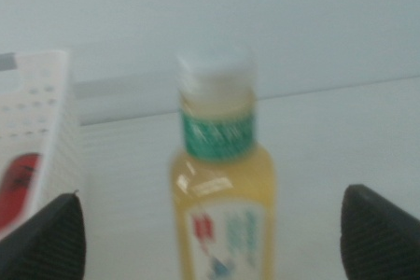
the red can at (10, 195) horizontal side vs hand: left
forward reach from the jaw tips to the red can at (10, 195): 0.243m
